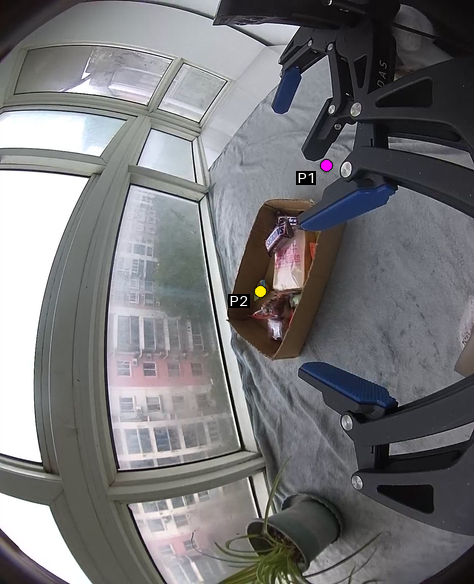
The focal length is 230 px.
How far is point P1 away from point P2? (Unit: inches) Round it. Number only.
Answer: 11
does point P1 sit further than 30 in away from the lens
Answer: nope
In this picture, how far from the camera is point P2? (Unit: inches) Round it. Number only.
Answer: 17
